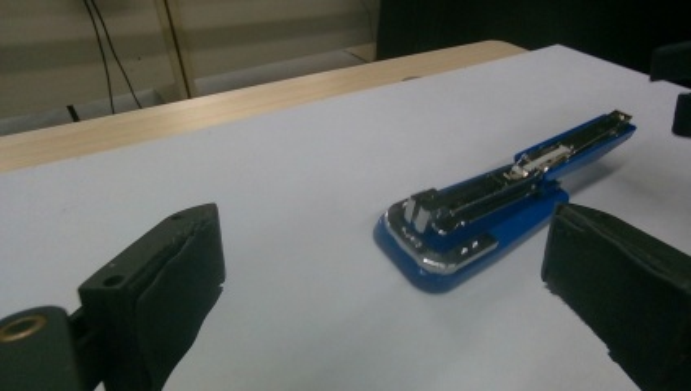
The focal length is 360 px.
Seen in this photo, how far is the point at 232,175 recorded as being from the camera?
0.812ft

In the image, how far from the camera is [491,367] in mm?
158

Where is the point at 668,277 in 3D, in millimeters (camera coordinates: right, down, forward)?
(57, 14, 62)

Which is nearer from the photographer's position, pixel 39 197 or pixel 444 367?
pixel 444 367

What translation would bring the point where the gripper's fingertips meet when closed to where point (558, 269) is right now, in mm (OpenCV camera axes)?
(44, 11, -26)

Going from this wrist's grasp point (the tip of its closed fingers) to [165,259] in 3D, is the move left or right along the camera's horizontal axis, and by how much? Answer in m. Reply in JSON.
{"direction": "left", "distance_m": 0.045}

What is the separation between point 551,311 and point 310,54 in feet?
5.147

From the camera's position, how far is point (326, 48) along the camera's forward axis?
1588 millimetres

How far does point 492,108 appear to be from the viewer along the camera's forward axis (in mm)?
347

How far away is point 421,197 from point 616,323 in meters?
0.112

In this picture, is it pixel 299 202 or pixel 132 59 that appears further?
pixel 132 59

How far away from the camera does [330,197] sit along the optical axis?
23.6cm

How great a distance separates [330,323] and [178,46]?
1344mm

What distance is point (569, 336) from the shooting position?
0.171 m

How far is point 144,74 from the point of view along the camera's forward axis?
121.0 centimetres

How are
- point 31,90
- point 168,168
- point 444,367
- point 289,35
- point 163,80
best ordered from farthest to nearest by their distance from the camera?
point 289,35, point 163,80, point 31,90, point 168,168, point 444,367

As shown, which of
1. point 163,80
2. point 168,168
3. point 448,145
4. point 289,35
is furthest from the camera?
point 289,35

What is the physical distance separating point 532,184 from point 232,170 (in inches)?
7.86

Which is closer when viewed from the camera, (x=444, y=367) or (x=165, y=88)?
(x=444, y=367)

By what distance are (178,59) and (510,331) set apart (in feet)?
4.583

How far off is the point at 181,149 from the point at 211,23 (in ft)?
3.948

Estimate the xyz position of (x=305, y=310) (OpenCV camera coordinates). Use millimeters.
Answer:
(-20, 56, 174)

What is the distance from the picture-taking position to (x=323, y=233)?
0.212 metres

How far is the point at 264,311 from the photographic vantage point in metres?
0.172

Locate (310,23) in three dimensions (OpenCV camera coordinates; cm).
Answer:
(-14.9, -72.2, 147.7)

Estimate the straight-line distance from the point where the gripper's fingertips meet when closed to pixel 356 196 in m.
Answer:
0.125

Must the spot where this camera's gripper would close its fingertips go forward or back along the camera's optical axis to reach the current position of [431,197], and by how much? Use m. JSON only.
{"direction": "forward", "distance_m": 0.071}
